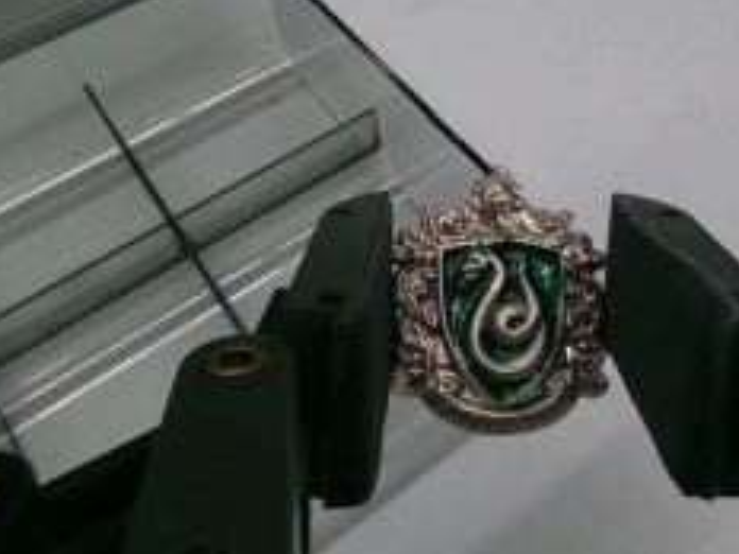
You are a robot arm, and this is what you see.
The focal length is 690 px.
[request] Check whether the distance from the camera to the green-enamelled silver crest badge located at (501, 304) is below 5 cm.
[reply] No
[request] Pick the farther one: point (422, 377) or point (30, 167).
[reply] Point (30, 167)
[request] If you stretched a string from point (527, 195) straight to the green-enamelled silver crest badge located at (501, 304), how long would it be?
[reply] Approx. 10.8 cm
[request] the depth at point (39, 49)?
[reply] Approx. 19.1 cm
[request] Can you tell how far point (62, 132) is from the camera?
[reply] Approx. 22.6 cm
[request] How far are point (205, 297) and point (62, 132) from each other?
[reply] Approx. 8.2 cm
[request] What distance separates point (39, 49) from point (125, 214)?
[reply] Approx. 4.9 cm
